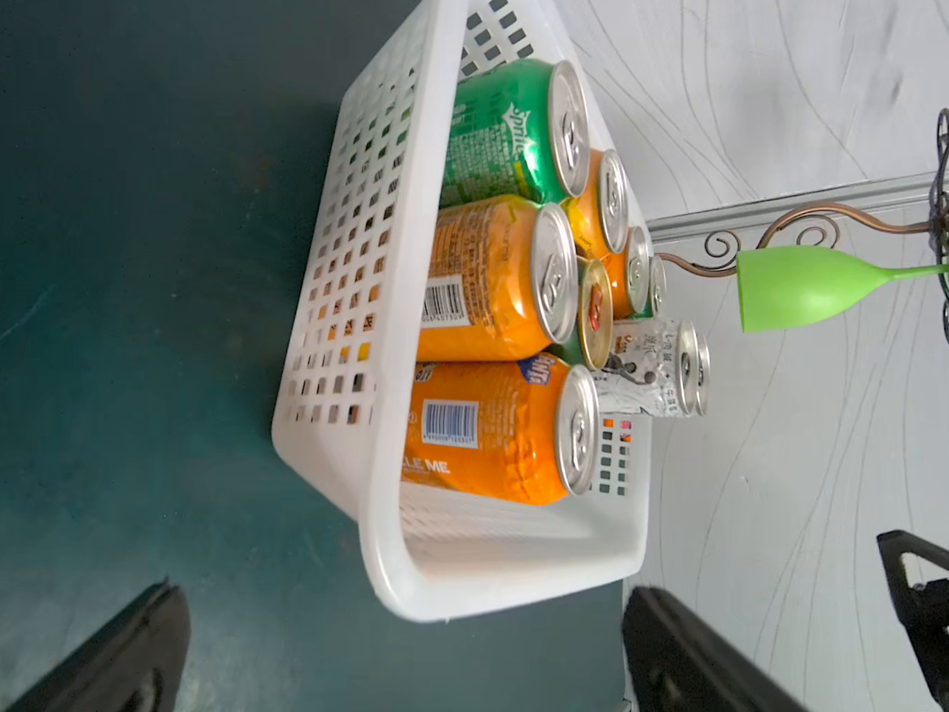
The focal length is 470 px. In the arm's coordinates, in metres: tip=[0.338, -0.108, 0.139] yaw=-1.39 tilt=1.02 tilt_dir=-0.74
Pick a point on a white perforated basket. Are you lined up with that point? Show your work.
White perforated basket: at (430, 573)
Going straight down, the gripper lands at: (135, 514)
Gap right in the image ~ 0.044 m
Gap up in the image ~ -0.010 m
Image right, in the arm's axes = (cos(yaw), sin(yaw)) = (cos(-1.39), sin(-1.39)) = (0.180, -0.984)
Image up, in the arm's axes = (-sin(yaw), cos(yaw)) = (0.984, 0.180)
Move = gap right * image right + gap up * image up = 0.044 * (0.180, -0.984) + (-0.010) * (0.984, 0.180) = (-0.002, -0.045) m
Target = tip + move = (0.338, -0.108) + (-0.002, -0.045) = (0.336, -0.153) m
Distance to move = sqrt((-0.002)**2 + (-0.045)**2) = 0.045 m
Lined up (within 0.02 m)? 0.045 >= 0.02, so no
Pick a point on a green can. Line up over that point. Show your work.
Green can: at (518, 148)
Going straight down, the gripper lands at: (135, 514)
Gap right in the image ~ 0.097 m
Gap up in the image ~ 0.136 m
Image right, in the arm's axes = (cos(yaw), sin(yaw)) = (cos(-1.39), sin(-1.39)) = (0.180, -0.984)
Image up, in the arm's axes = (-sin(yaw), cos(yaw)) = (0.984, 0.180)
Move = gap right * image right + gap up * image up = 0.097 * (0.180, -0.984) + 0.136 * (0.984, 0.180) = (0.151, -0.071) m
Target = tip + move = (0.338, -0.108) + (0.151, -0.071) = (0.489, -0.179) m
Distance to move = sqrt(0.151**2 + (-0.071)**2) = 0.167 m
Lined up before moving (within 0.02 m)? 0.167 >= 0.02, so no
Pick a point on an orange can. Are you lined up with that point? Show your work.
Orange can: at (499, 296)
Going straight down, the gripper lands at: (135, 514)
Gap right in the image ~ 0.079 m
Gap up in the image ~ 0.075 m
Image right, in the arm's axes = (cos(yaw), sin(yaw)) = (cos(-1.39), sin(-1.39)) = (0.180, -0.984)
Image up, in the arm's axes = (-sin(yaw), cos(yaw)) = (0.984, 0.180)
Move = gap right * image right + gap up * image up = 0.079 * (0.180, -0.984) + 0.075 * (0.984, 0.180) = (0.088, -0.064) m
Target = tip + move = (0.338, -0.108) + (0.088, -0.064) = (0.426, -0.172) m
Distance to move = sqrt(0.088**2 + (-0.064)**2) = 0.109 m
Lined up (within 0.02 m)? 0.109 >= 0.02, so no
